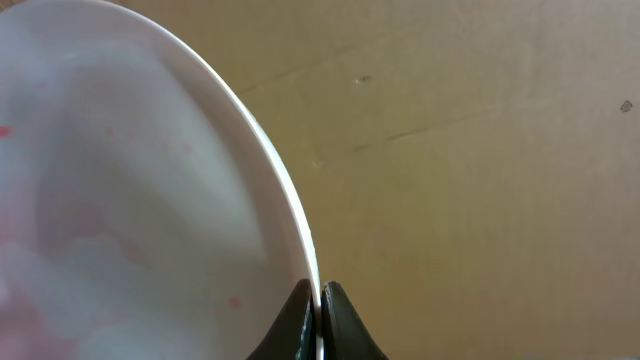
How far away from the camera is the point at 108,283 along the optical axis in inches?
4.71

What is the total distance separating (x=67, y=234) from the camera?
0.13 metres

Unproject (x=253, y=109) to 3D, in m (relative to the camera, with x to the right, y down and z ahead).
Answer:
(-0.091, -0.099, 0.462)

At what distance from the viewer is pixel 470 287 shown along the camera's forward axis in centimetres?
50.7

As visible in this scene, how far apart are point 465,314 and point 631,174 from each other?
0.30 metres

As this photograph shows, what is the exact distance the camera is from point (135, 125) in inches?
4.45

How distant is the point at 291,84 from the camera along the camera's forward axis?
43.3 cm

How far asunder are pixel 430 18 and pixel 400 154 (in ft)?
0.59

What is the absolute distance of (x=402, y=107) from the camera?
432mm

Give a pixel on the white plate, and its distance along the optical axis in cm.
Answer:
(131,190), 11.7 cm

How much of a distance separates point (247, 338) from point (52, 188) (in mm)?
99

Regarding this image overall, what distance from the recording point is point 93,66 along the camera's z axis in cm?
11.5

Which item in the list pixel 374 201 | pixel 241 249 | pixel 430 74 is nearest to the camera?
pixel 241 249

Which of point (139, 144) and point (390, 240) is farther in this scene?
point (390, 240)

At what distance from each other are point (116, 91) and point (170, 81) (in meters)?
0.03

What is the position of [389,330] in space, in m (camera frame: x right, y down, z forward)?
(0.136, 0.284, 0.605)

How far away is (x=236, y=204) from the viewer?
0.10m

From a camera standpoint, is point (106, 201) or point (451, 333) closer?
point (106, 201)
